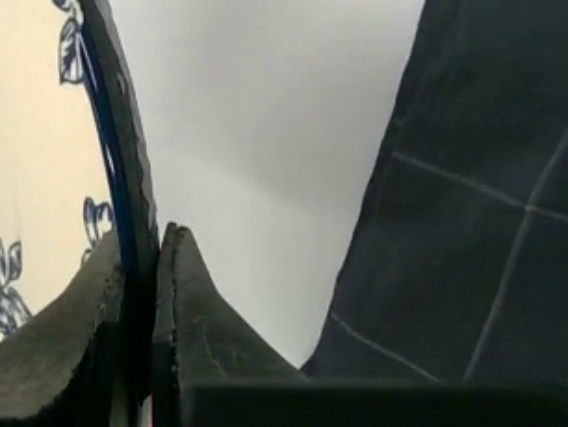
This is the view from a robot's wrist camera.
Looking through the camera, the spot at column 565, row 197 is about 30.0cm away.
Relative to the camera, the spot at column 299, row 301 sits at a depth of 40.2cm.
The depth at the spot at column 370, row 201 is 37.1cm.
The z-distance from the camera to the spot at column 116, row 257 is 12.3cm.
Of the spot at column 487, row 368 and the spot at column 225, row 104, the more distant from the viewpoint is the spot at column 225, row 104.
The depth of the spot at column 184, row 188 is 48.2cm.
The estimated distance from the spot at column 116, row 257 to the spot at column 299, row 301 is 28.5cm.
distance from the spot at column 565, row 197 to the spot at column 225, row 104 is roughly 22.1cm
